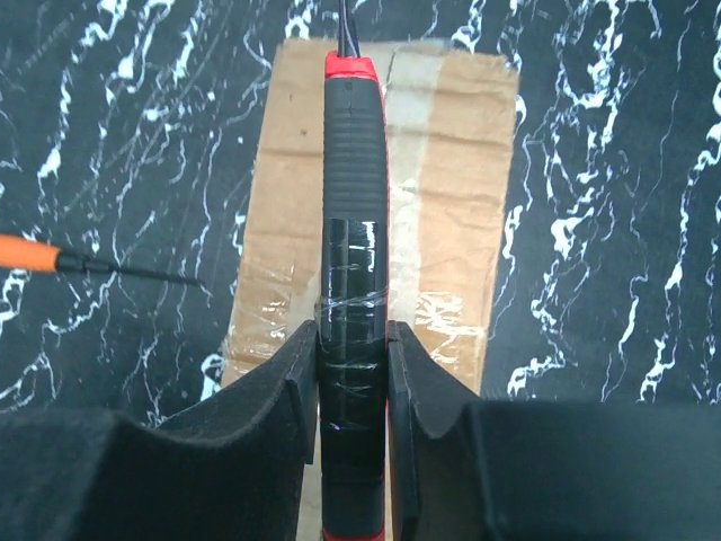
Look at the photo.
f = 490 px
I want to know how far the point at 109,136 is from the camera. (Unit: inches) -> Its depth is about 17.8 in.
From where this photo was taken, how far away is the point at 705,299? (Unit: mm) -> Its depth is about 480 mm.
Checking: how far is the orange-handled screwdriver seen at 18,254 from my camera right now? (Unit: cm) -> 43.2 cm or so.
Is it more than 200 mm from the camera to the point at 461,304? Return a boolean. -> true
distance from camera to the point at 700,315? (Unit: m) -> It's roughly 0.479 m from the lens.
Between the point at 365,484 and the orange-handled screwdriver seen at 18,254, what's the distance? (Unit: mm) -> About 433 mm, straight-line.
